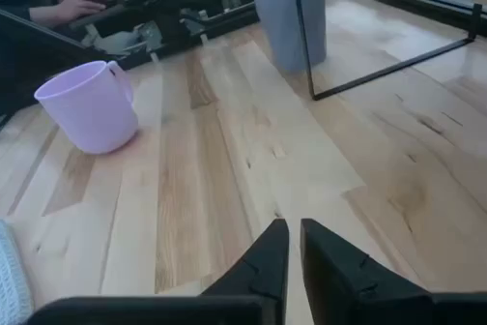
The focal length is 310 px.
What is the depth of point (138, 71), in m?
0.623
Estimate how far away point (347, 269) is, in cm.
6.9
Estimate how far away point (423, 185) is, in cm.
23.0
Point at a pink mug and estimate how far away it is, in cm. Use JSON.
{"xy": [84, 97], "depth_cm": 34.2}
